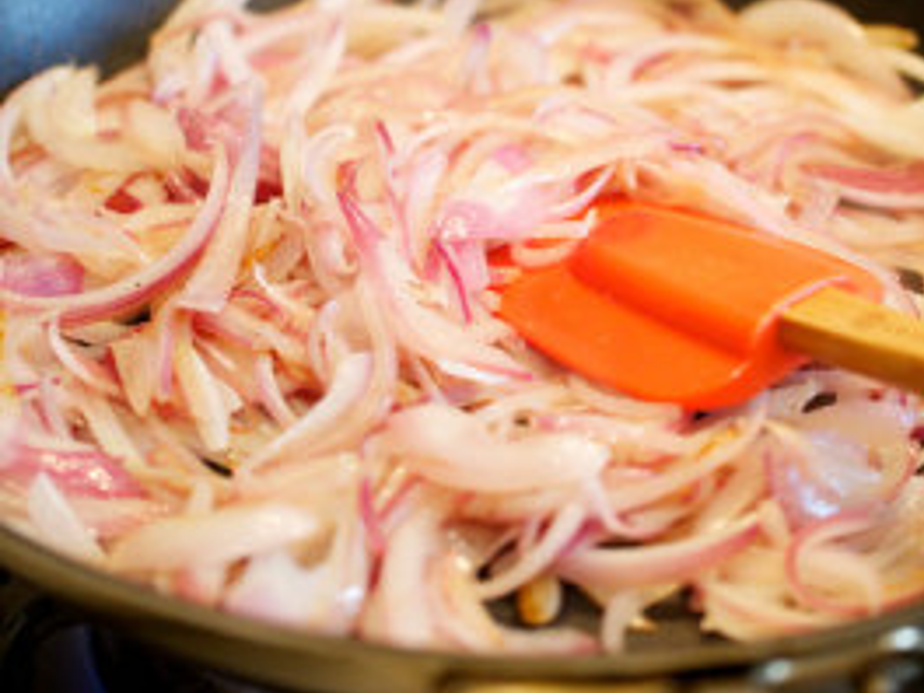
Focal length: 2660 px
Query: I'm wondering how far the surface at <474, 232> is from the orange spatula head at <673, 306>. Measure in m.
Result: 0.053 metres
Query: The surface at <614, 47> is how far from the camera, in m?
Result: 0.710 metres
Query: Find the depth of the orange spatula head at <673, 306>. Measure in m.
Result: 0.601 metres
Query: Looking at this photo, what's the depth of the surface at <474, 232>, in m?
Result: 0.622 metres
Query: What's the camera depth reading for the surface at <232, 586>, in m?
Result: 0.543 metres
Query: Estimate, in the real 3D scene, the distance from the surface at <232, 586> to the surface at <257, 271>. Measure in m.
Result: 0.095 metres
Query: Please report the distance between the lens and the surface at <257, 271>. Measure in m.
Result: 0.612 metres
